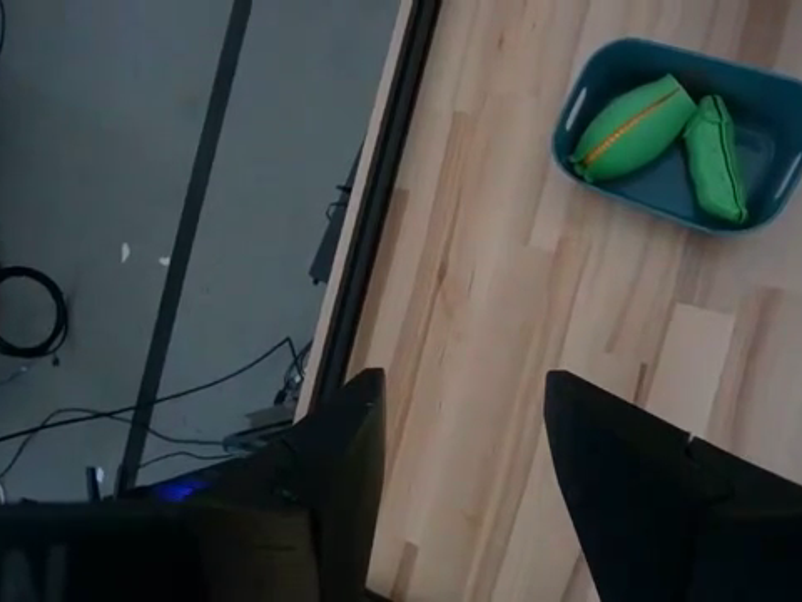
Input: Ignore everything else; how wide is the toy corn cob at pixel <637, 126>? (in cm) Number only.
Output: 5.1
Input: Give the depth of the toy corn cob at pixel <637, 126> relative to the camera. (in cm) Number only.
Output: 38.5
